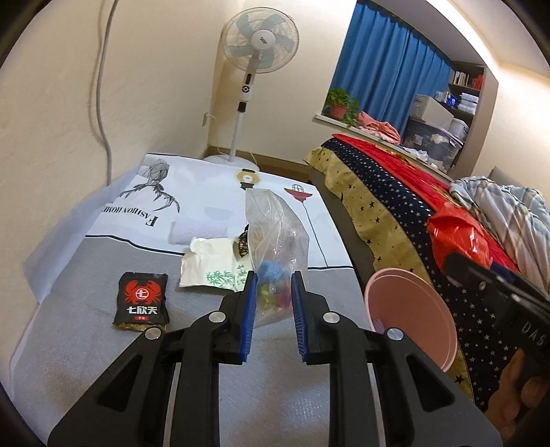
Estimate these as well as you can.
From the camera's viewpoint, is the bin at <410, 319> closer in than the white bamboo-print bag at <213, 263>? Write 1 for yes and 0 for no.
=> 0
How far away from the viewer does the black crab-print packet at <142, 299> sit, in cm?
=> 20.2 cm.
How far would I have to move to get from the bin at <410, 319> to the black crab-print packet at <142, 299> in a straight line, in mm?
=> 533 mm.
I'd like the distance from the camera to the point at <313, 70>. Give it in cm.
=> 120.1 cm.
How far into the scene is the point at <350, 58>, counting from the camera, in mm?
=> 1596 mm.
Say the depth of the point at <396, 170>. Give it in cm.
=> 62.3 cm.
